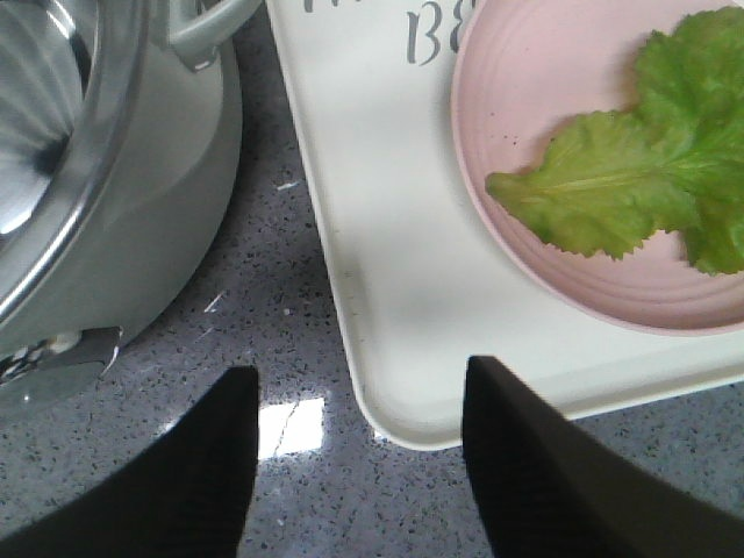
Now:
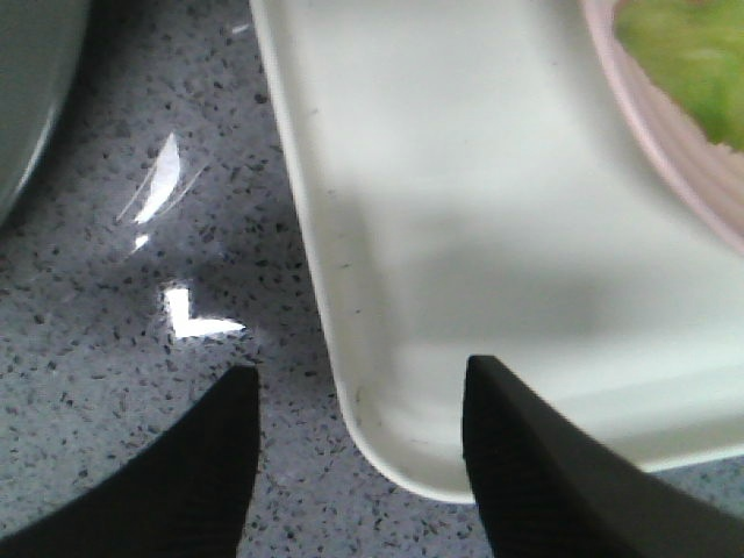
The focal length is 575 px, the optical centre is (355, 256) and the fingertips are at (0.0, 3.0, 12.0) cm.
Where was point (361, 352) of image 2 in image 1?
[365, 364]
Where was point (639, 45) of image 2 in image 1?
[501, 196]
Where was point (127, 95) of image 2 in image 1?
[238, 225]
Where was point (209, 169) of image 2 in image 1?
[280, 262]
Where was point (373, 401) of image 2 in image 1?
[373, 394]
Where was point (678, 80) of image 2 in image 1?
[522, 212]
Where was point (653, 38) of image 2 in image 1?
[508, 192]
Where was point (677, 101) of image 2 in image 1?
[523, 223]
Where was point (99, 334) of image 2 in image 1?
[213, 358]
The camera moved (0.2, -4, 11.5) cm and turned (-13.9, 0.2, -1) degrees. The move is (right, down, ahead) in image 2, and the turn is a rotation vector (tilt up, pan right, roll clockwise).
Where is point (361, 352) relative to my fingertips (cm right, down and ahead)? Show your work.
In image 1: (365, 364)
Lens distortion: small
With the camera's turn undone = (365, 364) rotated by (13.9, -0.2, 1) degrees = (362, 223)
Parallax in y = 223 - 352 = -129 px
Pixels from centre = 223 - 256 = -33 px
Depth = (focal length * move down - pixels from centre * move ahead) / parallax = (575 * (-4) - (-33) * 11.5) / (-129) = (-2300 - (-379.5)) / (-129) = -1920.5 / (-129) = 14.9 cm
Right of the camera = (x - centre x) * depth / focal length = (361 - 355) * 14.9 / 575 = 0.2 cm
Down from the camera = (y - centre y) * depth / focal length = (352 - 256) * 14.9 / 575 = 2.5 cm
From the fingertips = (right, down, depth) - fingertips = (0.2, 2.5, 14.9) - (0.0, 3.0, 12.0) = (0.2, -0.5, 2.9) cm
Between the fingers? no
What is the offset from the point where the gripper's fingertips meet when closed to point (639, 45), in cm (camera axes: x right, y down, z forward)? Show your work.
In image 1: (501, 196)
Lens distortion: small
With the camera's turn undone = (501, 196) rotated by (13.9, -0.2, 1) degrees = (509, 51)
Parallax in x = 509 - 639 = -130 px
Pixels from centre = 509 - 355 = 154 px
Depth = (focal length * move right - pixels from centre * move ahead) / parallax = (575 * 0.2 - 154 * 11.5) / (-130) = (115 - 1771) / (-130) = -1656 / (-130) = 12.7 cm
Right of the camera = (x - centre x) * depth / focal length = (639 - 355) * 12.7 / 575 = 6.3 cm
Down from the camera = (y - centre y) * depth / focal length = (45 - 256) * 12.7 / 575 = -4.7 cm
From the fingertips = (right, down, depth) - fingertips = (6.3, -4.7, 12.7) - (0.0, 3.0, 12.0) = (6.3, -7.7, 0.7) cm
Between the fingers? no
